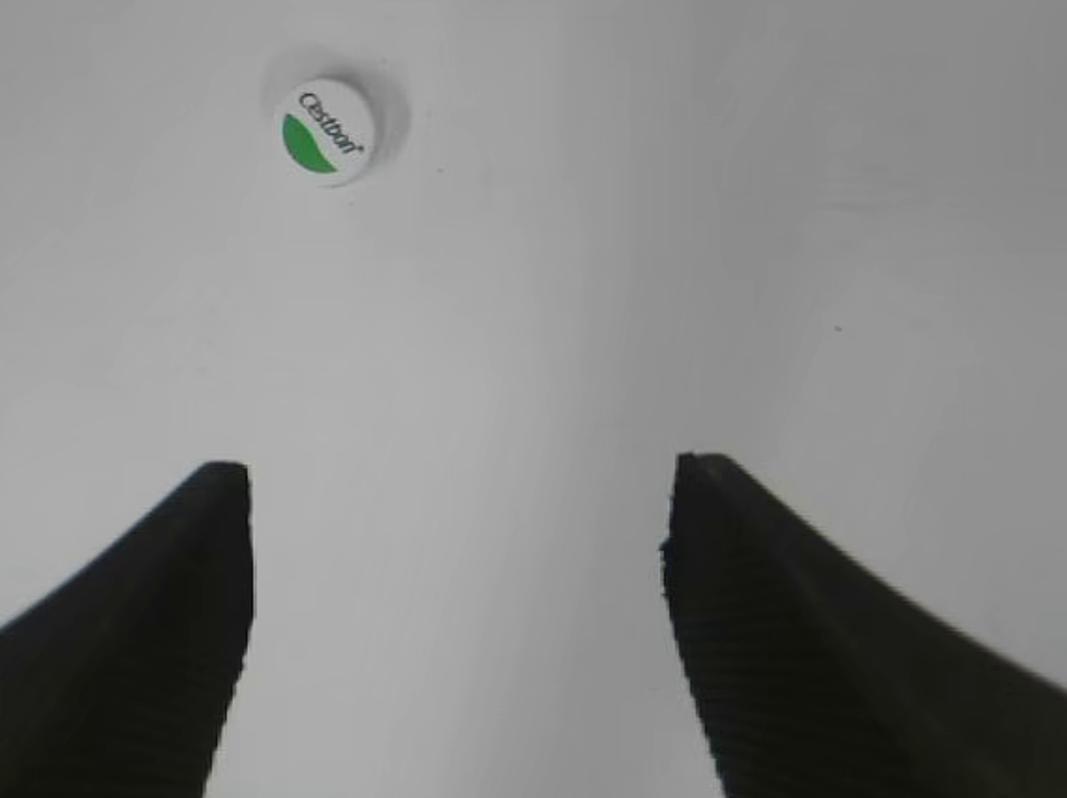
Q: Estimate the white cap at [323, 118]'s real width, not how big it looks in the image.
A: 2.8 centimeters
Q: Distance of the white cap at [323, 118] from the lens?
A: 25.8 centimeters
